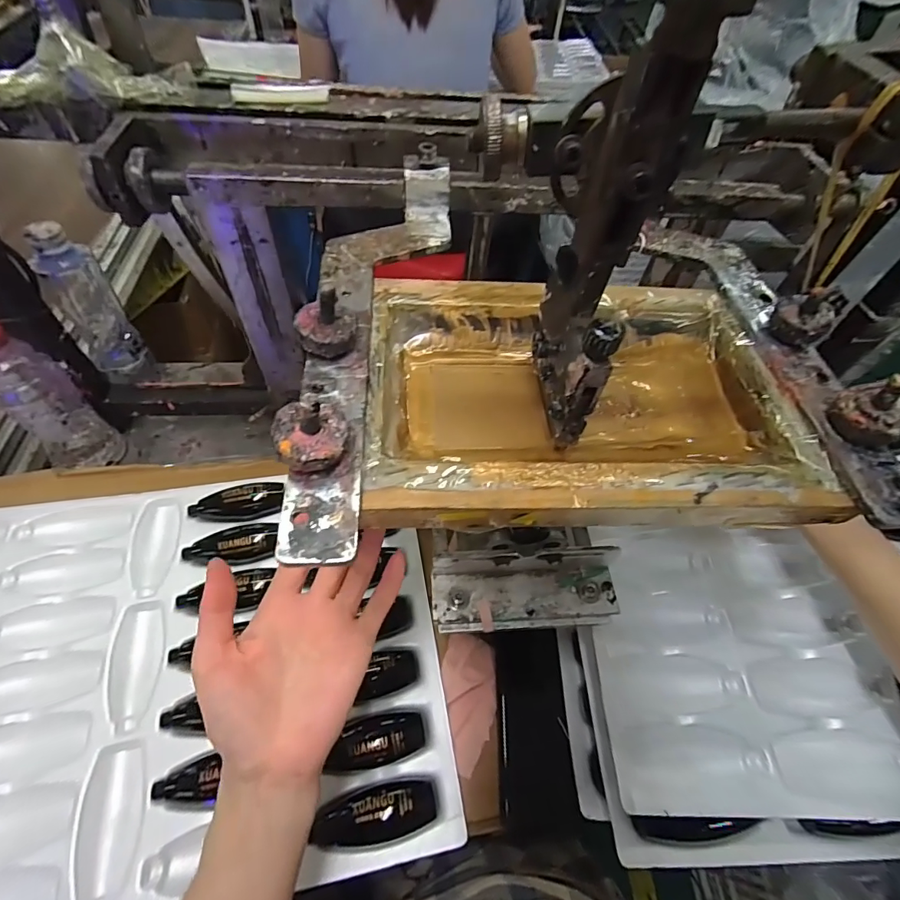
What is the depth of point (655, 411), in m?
0.247
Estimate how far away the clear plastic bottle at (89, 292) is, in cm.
50.6
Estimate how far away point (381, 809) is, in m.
0.347
